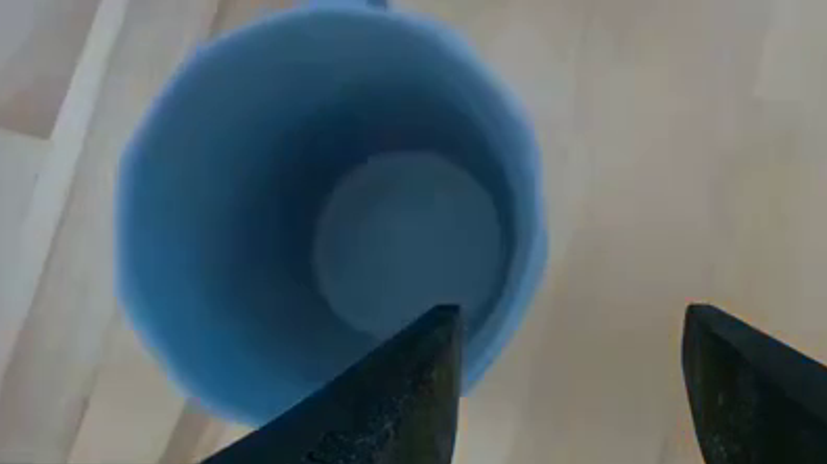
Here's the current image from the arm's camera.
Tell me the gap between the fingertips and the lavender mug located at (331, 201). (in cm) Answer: 14.2
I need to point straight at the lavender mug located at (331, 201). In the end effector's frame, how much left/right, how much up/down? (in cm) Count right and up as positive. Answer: [-7.1, -2.0]
